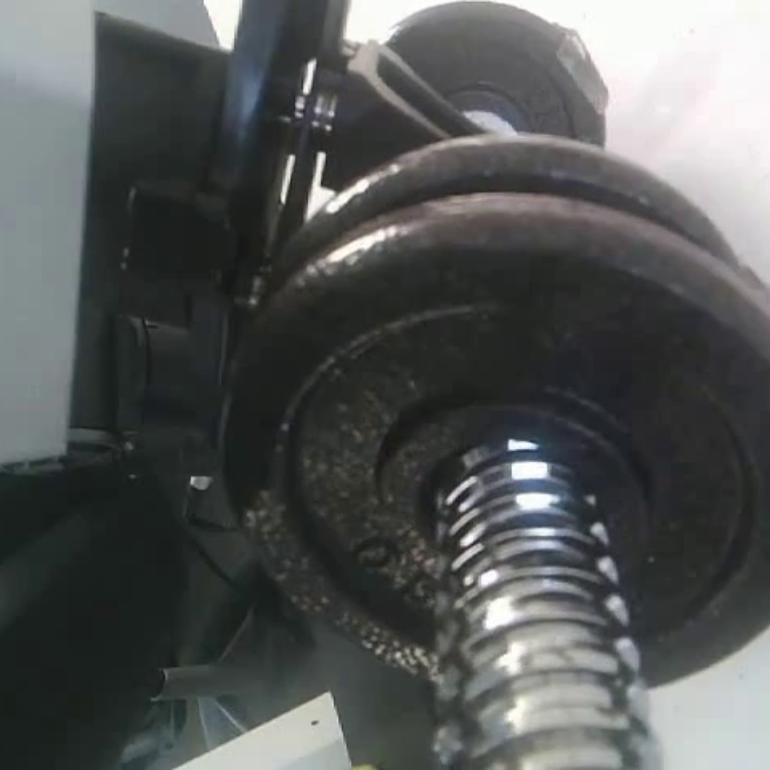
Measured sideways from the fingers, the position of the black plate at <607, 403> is 1.5 centimeters to the right.
